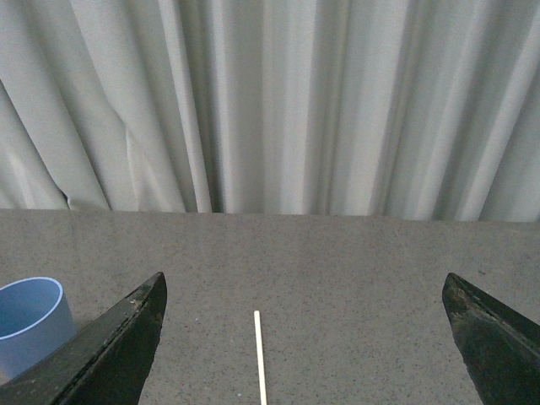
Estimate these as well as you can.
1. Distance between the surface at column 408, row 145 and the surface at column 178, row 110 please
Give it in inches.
They're about 17.3 inches apart.
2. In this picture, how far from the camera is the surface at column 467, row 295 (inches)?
3.5 inches from the camera.
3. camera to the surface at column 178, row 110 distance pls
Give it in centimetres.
60.4 centimetres.
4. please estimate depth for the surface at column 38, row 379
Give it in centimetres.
Somewhere near 6.1 centimetres.
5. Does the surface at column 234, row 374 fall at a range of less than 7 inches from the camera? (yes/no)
No
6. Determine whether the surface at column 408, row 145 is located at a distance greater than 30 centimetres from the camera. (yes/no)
Yes
